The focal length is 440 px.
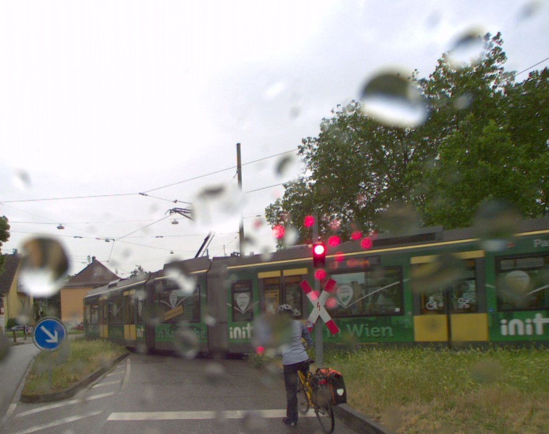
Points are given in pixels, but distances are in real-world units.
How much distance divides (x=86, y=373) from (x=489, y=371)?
27.3 feet

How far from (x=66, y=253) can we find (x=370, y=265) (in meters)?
7.82

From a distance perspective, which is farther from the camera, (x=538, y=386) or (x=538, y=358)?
(x=538, y=358)

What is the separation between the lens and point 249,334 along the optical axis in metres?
13.3

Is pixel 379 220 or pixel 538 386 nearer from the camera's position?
pixel 538 386

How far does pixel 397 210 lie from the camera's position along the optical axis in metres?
33.9

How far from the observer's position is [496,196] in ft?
72.2

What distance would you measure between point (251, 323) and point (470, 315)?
572 cm

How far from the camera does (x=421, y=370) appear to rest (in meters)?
6.89

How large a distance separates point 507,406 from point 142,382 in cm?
674

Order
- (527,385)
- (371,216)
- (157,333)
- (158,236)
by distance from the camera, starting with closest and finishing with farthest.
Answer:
(527,385) → (157,333) → (158,236) → (371,216)

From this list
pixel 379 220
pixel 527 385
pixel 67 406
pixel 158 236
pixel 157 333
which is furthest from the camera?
pixel 379 220

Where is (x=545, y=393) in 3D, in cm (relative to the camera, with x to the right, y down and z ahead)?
(375, 252, 675)

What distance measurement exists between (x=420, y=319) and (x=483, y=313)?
1294 mm

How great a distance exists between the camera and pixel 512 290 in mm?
11018

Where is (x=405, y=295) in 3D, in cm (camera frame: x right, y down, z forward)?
(320, 203, 1187)

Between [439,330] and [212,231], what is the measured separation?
8.35 m

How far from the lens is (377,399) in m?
6.61

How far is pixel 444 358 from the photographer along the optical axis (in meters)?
9.27

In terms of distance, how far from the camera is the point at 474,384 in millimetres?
7034

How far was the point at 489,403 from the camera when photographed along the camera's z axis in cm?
625

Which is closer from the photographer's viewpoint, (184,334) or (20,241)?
(20,241)

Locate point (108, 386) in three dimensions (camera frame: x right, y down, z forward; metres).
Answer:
(-3.37, 3.34, 8.05)
